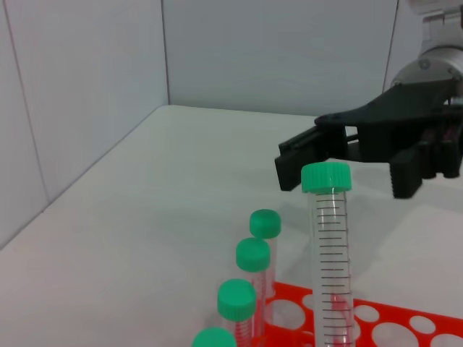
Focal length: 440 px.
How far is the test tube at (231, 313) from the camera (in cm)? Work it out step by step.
Physical size ~ 1.9 cm
Endpoints: (218, 313), (254, 313)
Apparent size = 254 - 218 = 36 px
Depth = focal length * physical size / apparent size = 440 * 1.9 / 36 = 23.2 cm
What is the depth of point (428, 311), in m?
0.38
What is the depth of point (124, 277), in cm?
41.4
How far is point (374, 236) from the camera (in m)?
0.47
